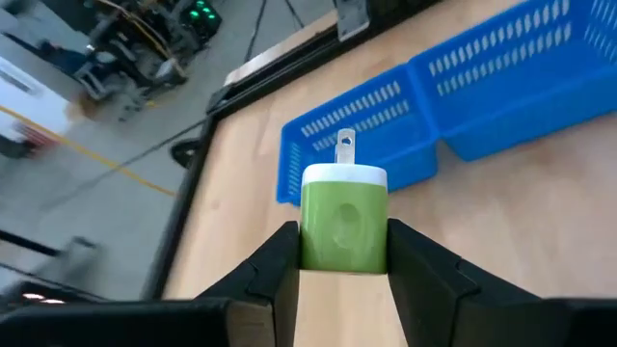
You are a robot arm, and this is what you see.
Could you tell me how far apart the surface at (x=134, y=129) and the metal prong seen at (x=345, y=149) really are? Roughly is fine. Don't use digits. Four hundred forty-three centimetres.
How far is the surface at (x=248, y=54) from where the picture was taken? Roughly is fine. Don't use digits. Three hundred twenty-two centimetres.
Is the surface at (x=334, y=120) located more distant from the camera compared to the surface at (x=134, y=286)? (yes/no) No.
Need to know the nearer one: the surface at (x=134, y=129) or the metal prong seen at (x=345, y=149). The metal prong seen at (x=345, y=149).
